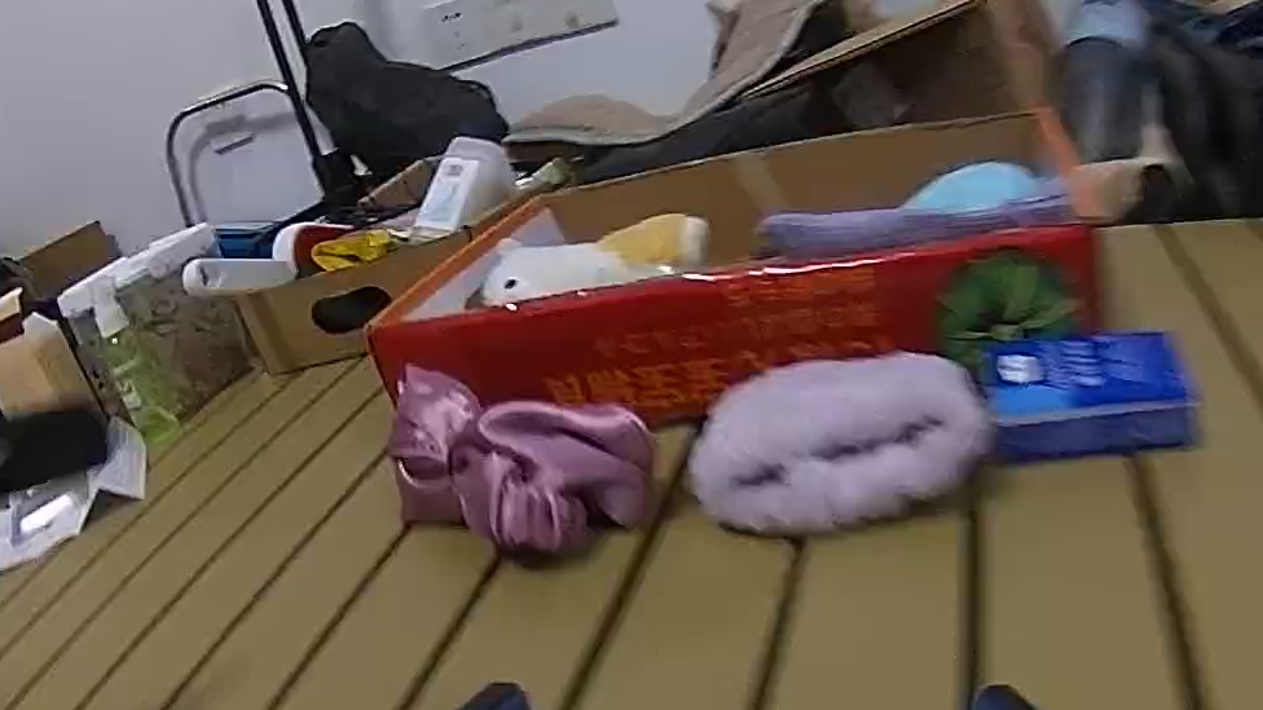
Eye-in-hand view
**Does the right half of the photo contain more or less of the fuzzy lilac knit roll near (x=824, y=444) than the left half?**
more

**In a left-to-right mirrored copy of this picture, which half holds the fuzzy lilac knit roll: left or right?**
left

